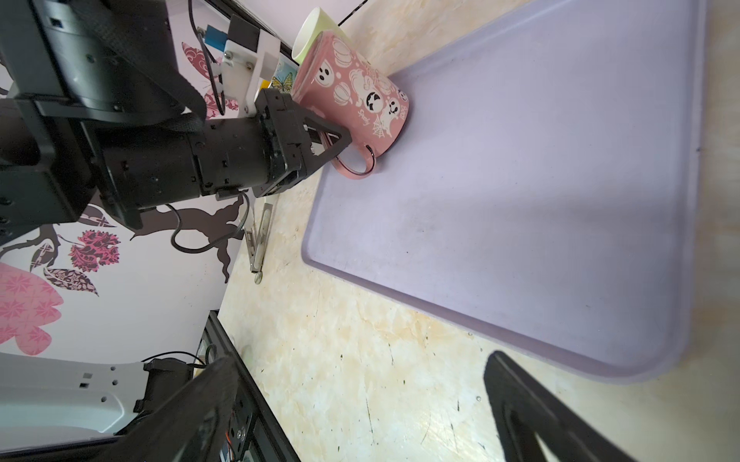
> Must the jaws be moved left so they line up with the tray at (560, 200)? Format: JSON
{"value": false}
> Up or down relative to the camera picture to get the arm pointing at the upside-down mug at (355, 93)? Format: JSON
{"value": "up"}
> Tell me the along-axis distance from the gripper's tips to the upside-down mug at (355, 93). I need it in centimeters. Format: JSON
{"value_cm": 24.5}
